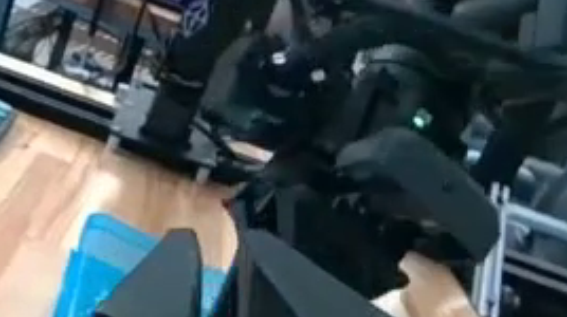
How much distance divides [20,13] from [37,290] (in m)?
1.547

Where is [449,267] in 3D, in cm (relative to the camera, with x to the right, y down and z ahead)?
(19.1, 12.9, 85.6)

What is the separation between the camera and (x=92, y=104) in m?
0.818

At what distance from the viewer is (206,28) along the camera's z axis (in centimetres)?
72.6

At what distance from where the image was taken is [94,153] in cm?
73.6

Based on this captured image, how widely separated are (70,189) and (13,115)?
139 mm

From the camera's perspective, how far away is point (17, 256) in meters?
0.493

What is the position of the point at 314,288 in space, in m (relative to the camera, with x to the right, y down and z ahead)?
(0.003, 0.016, 0.086)

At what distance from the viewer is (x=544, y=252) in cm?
208.9

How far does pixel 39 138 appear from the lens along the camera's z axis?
2.329 feet

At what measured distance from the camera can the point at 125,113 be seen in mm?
800

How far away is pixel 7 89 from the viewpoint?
75.5 cm

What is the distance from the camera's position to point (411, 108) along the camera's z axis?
1.112ft

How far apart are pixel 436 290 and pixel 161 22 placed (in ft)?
3.921

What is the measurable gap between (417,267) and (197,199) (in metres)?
0.267

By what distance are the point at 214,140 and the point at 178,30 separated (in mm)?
132

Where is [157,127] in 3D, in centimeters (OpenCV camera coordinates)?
(-14.7, -3.6, 78.4)
